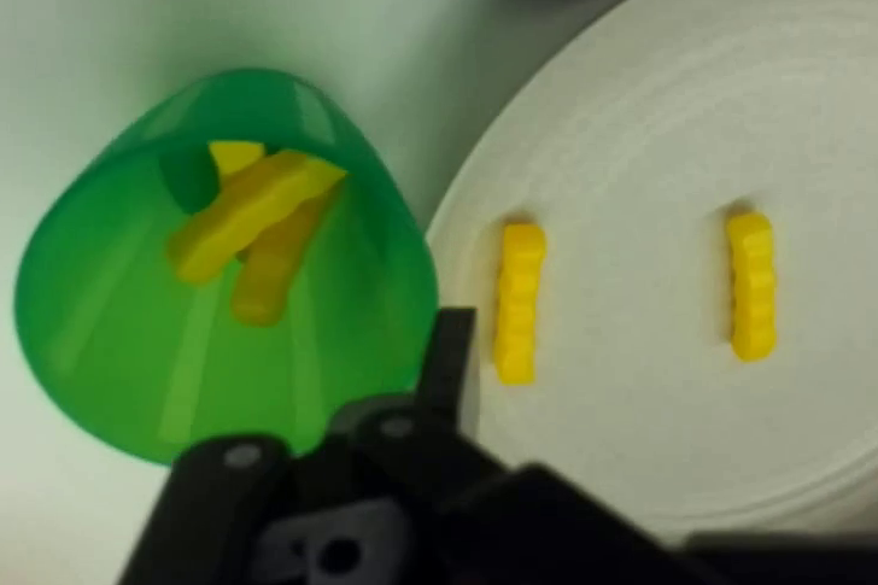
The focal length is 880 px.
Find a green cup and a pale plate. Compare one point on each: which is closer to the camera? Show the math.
Green cup: pixel (177, 368), depth ~ 20.2 cm
Pale plate: pixel (852, 53), depth ~ 25.8 cm
Comparison: 20.2 < 25.8
Closer: green cup
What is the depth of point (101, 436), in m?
0.176
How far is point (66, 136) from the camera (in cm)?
22.3
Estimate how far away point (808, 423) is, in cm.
32.7
